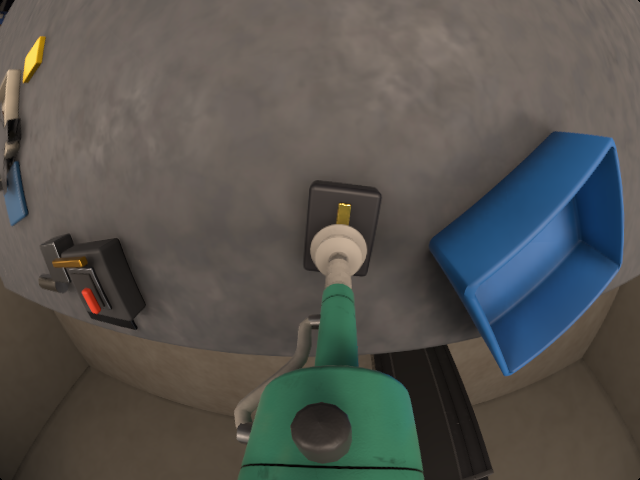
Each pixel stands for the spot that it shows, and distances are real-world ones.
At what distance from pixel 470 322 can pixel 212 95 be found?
0.400 meters

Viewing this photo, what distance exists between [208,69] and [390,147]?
0.190m

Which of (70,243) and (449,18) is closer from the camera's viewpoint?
(449,18)

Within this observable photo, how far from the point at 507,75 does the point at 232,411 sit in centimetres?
267.3

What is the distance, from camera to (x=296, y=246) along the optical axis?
0.781 ft

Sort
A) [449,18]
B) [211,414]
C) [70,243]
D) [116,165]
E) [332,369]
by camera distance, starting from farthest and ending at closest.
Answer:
[211,414]
[70,243]
[116,165]
[449,18]
[332,369]

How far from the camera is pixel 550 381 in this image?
1419 mm

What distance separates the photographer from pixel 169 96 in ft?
0.601

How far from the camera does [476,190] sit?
0.660 feet

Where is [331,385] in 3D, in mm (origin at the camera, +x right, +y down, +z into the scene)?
(3, 37, 54)

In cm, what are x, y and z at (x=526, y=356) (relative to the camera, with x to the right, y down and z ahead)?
(23.9, 13.5, 18.1)

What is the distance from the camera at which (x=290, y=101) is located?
18.5 centimetres

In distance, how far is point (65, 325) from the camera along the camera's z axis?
5.918 ft

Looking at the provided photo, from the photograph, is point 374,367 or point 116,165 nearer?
point 116,165

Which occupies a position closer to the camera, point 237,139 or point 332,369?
point 332,369

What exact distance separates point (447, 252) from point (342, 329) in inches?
5.38

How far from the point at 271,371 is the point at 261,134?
1618mm

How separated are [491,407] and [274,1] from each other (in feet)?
9.384

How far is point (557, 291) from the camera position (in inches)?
7.71

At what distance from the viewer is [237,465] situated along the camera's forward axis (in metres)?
1.345

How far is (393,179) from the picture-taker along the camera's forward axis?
0.675 feet

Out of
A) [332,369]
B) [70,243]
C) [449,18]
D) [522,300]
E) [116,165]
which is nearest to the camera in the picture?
[332,369]

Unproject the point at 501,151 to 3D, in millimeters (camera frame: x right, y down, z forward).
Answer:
(183, -89, 183)
